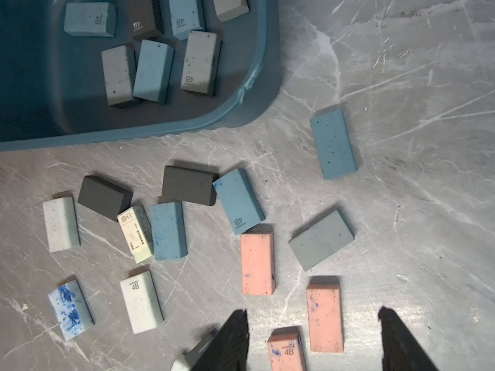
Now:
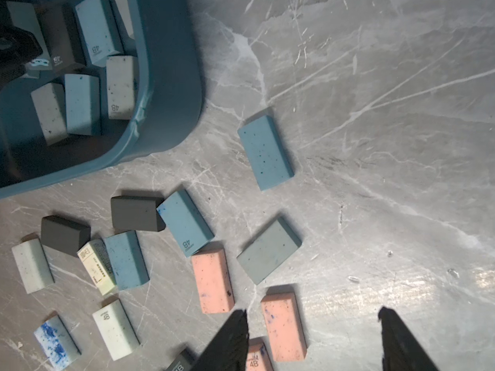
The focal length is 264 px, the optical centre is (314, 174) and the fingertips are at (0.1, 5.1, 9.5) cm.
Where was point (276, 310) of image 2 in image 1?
[322, 299]
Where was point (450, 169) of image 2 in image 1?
out of view
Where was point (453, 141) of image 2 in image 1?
out of view
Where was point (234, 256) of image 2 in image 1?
[283, 240]
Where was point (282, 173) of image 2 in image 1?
[349, 166]
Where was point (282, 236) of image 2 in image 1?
[340, 226]
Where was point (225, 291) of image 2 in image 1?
[270, 274]
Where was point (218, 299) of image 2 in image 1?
[262, 281]
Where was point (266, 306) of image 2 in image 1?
[312, 294]
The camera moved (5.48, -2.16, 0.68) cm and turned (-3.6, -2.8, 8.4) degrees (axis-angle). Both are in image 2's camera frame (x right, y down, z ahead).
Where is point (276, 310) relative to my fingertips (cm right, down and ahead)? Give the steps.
In image 1: (322, 299)
Lens distortion: small
Without the rotation = (322, 299) rotated by (3.6, 2.8, -8.4) degrees = (351, 276)
Shift in x = 351 − 276 = 75 px
Pixels from centre = 351 − 314 = 37 px
Depth = (focal length × move right − pixels from centre × move ahead) / shift = (264 × 5.48 − 37 × 0.68) / 75 = (1446.72 − 25.16) / 75 = 1421.56 / 75 = 19.0 cm
Right of the camera ≈ -2.7 cm
Down from the camera ≈ 9.1 cm
Offset = (right, down, depth) − fingertips = (-2.7, 9.1, 19.0) − (0.1, 5.1, 9.5) = (-2.8, 4.0, 9.5) cm
Is that point where the fingertips would close? no
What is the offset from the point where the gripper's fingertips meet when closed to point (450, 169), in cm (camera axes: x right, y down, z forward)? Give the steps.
In image 1: out of view, so can't triangulate
Depth by eye ≈ 16.8 cm
Right of the camera = (x − centre x) × depth / focal length = (450 − 314) × 16.8 / 264 = 8.7 cm
Down from the camera = (y − centre y) × depth / focal length = (169 − 174) × 16.8 / 264 = -0.3 cm
Offset = (right, down, depth) − fingertips = (8.7, -0.3, 16.8) − (0.1, 5.1, 9.5) = (8.6, -5.4, 7.3) cm
Is that point where the fingertips would close? no
